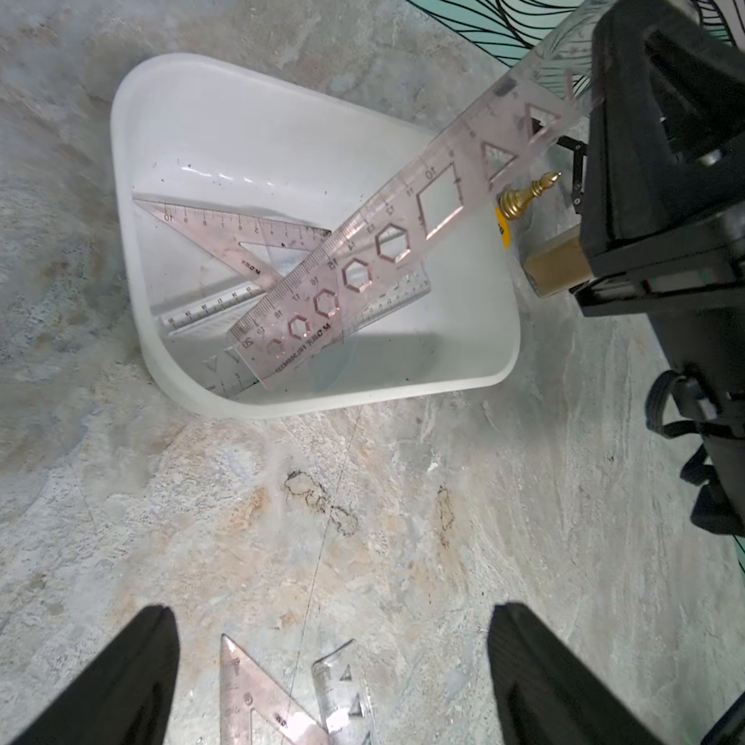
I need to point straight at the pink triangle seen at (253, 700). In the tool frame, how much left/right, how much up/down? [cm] The gripper should go 4.1 cm to the left and 14.3 cm down.
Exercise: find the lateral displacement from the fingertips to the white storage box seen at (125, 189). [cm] From here, 8.1 cm to the left.
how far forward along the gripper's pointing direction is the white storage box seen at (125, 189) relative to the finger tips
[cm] Estimated 11.8 cm.
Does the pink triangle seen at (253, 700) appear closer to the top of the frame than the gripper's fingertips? No.
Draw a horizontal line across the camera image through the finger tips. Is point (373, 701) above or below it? Point (373, 701) appears below the finger tips in the camera image.
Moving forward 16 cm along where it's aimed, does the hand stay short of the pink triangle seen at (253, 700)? no
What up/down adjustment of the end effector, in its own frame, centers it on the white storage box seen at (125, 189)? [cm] The gripper should go 7.7 cm up.
